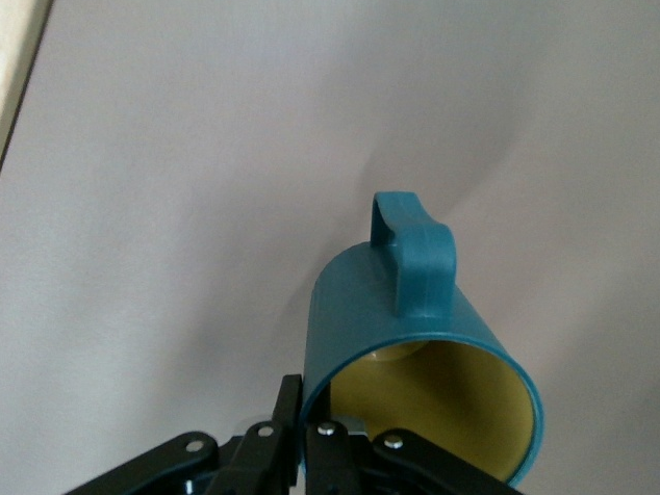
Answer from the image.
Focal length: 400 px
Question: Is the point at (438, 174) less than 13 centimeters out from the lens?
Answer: No.

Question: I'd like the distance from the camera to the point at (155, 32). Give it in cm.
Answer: Looks like 24.2 centimeters.

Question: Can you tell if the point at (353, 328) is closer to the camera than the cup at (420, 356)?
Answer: Yes.

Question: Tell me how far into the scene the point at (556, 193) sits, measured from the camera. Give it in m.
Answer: Somewhere near 0.306 meters.

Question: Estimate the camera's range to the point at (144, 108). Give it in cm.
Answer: The camera is 25.6 centimeters from the point at (144, 108).

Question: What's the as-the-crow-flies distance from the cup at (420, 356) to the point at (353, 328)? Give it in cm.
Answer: That's roughly 9.9 centimeters.

